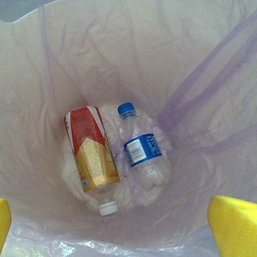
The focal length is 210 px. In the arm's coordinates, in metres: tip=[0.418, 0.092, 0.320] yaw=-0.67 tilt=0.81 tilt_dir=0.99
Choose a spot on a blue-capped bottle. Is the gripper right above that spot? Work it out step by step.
Blue-capped bottle: at (144, 152)
Where the gripper would land: (125, 208)
Offset right in the picture ≈ 0.035 m
Offset up in the picture ≈ 0.084 m
Picture right, in the arm's axes = (cos(yaw), sin(yaw)) = (cos(-0.67), sin(-0.67)) = (0.784, -0.621)
Picture up, in the arm's axes = (-sin(yaw), cos(yaw)) = (0.621, 0.784)
Move = offset right × picture right + offset up × picture up = 0.035 × (0.784, -0.621) + 0.084 × (0.621, 0.784) = (0.080, 0.044) m
New position = tip + move = (0.418, 0.092) + (0.080, 0.044) = (0.498, 0.136) m
Distance to move = √(0.080² + 0.044²) = 0.091 m
Lined up (within 0.02 m)? 0.091 ≥ 0.02, so no
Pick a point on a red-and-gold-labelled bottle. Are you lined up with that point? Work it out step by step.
Red-and-gold-labelled bottle: at (91, 155)
Where the gripper would land: (125, 208)
Offset right in the picture ≈ -0.050 m
Offset up in the picture ≈ 0.081 m
Picture right, in the arm's axes = (cos(yaw), sin(yaw)) = (cos(-0.67), sin(-0.67)) = (0.784, -0.621)
Picture up, in the arm's axes = (-sin(yaw), cos(yaw)) = (0.621, 0.784)
Move = offset right × picture right + offset up × picture up = -0.050 × (0.784, -0.621) + 0.081 × (0.621, 0.784) = (0.011, 0.095) m
New position = tip + move = (0.418, 0.092) + (0.011, 0.095) = (0.429, 0.187) m
Distance to move = √(0.011² + 0.095²) = 0.096 m
Lined up (within 0.02 m)? 0.096 ≥ 0.02, so no
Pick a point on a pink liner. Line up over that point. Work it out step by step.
Pink liner: at (16, 107)
Where the gripper would land: (125, 208)
Offset right in the picture ≈ -0.125 m
Offset up in the picture ≈ 0.119 m
Picture right, in the arm's axes = (cos(yaw), sin(yaw)) = (cos(-0.67), sin(-0.67)) = (0.784, -0.621)
Picture up, in the arm's axes = (-sin(yaw), cos(yaw)) = (0.621, 0.784)
Move = offset right × picture right + offset up × picture up = -0.125 × (0.784, -0.621) + 0.119 × (0.621, 0.784) = (-0.024, 0.171) m
New position = tip + move = (0.418, 0.092) + (-0.024, 0.171) = (0.394, 0.263) m
Distance to move = √((-0.024)² + 0.171²) = 0.173 m
Lined up before the move (within 0.02 m)? 0.173 ≥ 0.02, so no
